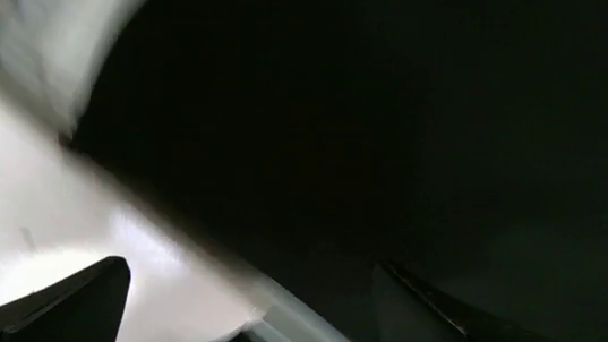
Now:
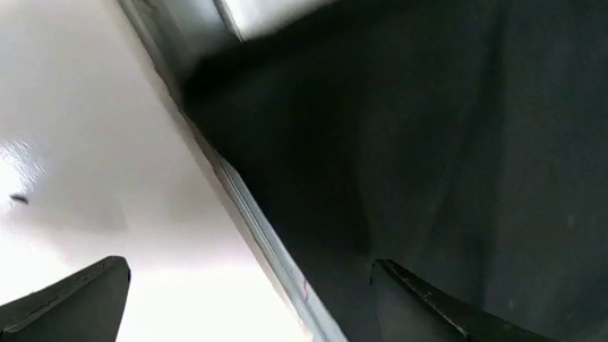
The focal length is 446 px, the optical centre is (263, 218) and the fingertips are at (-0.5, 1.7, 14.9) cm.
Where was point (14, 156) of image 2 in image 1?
[6, 198]
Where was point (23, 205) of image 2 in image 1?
[25, 234]
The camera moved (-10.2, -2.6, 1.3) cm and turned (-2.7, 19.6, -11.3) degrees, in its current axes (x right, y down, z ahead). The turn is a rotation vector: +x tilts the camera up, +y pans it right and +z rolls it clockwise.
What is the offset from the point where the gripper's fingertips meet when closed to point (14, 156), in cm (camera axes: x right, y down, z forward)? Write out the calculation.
In image 1: (6, 198)
Lens distortion: small
Corrected for the turn = (6, 198) rotated by (2.7, -19.6, 11.3) degrees = (-246, 81)
Shift in x = -246 - 14 = -260 px
Pixels from centre = -246 - 263 = -509 px
Depth = (focal length * move right - pixels from centre * move ahead) / shift = (446 * (-10.2) - (-509) * 1.3) / (-260) = (-4549.2 - (-661.7)) / (-260) = -3887.5 / (-260) = 15.0 cm
Right of the camera = (x - centre x) * depth / focal length = (14 - 263) * 15.0 / 446 = -8.4 cm
Down from the camera = (y - centre y) * depth / focal length = (156 - 218) * 15.0 / 446 = -2.1 cm
Offset = (right, down, depth) - fingertips = (-8.4, -2.1, 15.0) - (-0.5, 1.7, 14.9) = (-7.9, -3.8, 0.1) cm
Between the fingers? no
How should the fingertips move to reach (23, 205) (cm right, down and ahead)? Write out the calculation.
In image 1: (25, 234)
Lens distortion: small
Corrected for the turn = (25, 234) rotated by (2.7, -19.6, 11.3) degrees = (-222, 135)
Shift in x = -222 - 23 = -245 px
Pixels from centre = -222 - 263 = -485 px
Depth = (focal length * move right - pixels from centre * move ahead) / shift = (446 * (-10.2) - (-485) * 1.3) / (-245) = (-4549.2 - (-630.5)) / (-245) = -3918.7 / (-245) = 16.0 cm
Right of the camera = (x - centre x) * depth / focal length = (23 - 263) * 16.0 / 446 = -8.6 cm
Down from the camera = (y - centre y) * depth / focal length = (205 - 218) * 16.0 / 446 = -0.5 cm
Offset = (right, down, depth) - fingertips = (-8.6, -0.5, 16.0) - (-0.5, 1.7, 14.9) = (-8.1, -2.2, 1.1) cm
Between the fingers? no
